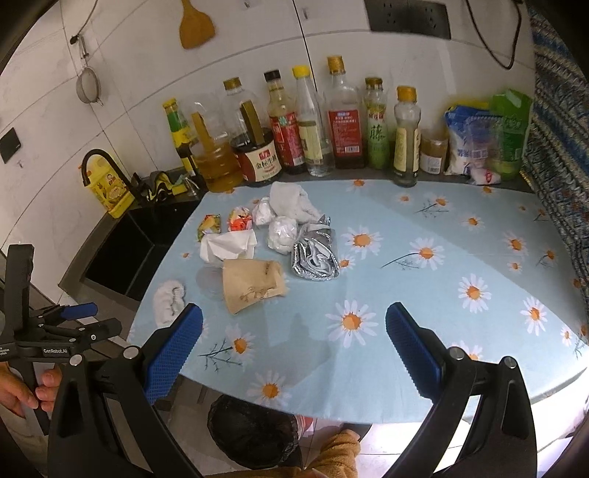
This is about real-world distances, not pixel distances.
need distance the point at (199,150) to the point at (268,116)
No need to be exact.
Around 18 cm

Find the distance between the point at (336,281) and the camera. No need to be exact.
Around 31 cm

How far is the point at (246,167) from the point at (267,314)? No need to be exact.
Around 33 cm

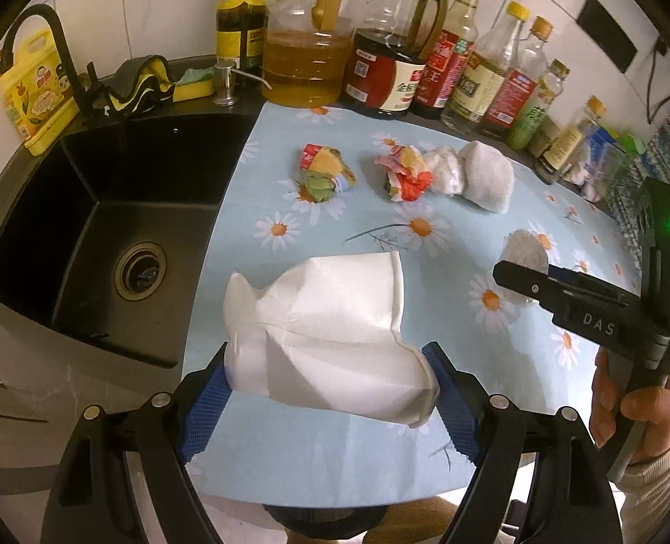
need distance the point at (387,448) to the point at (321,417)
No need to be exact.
Around 5 cm

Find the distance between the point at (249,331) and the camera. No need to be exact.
Around 9 cm

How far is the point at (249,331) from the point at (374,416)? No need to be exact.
Around 5 cm

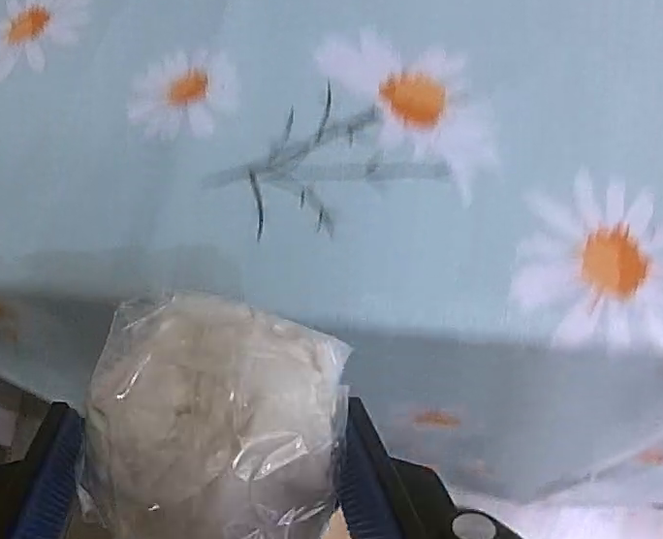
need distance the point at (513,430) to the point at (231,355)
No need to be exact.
Around 19 cm

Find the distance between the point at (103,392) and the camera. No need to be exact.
Around 10 cm

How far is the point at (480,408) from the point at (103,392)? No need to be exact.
Around 16 cm

